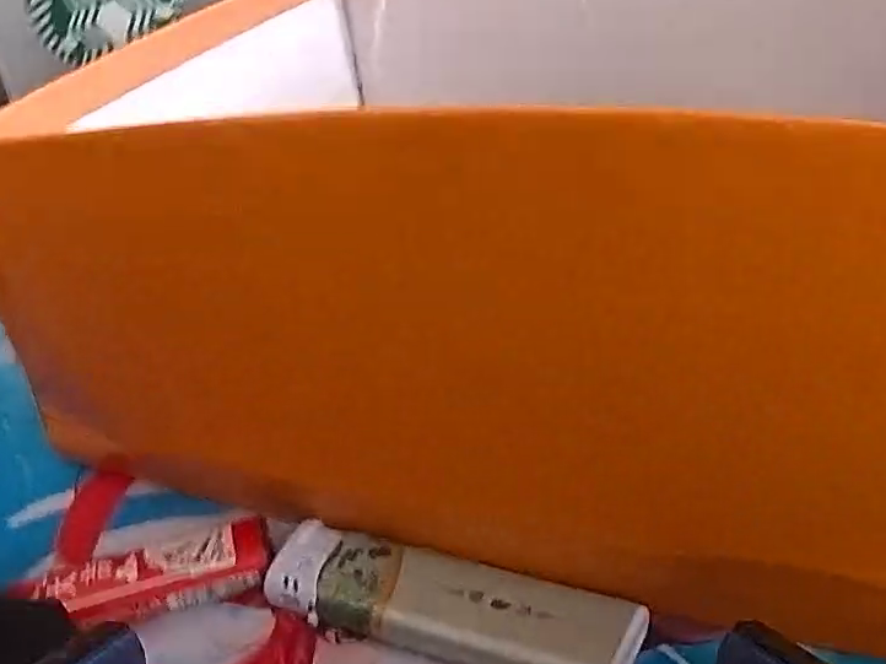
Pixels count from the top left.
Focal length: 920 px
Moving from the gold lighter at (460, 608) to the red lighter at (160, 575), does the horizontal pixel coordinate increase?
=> no
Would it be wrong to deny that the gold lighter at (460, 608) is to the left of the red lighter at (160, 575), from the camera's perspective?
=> no
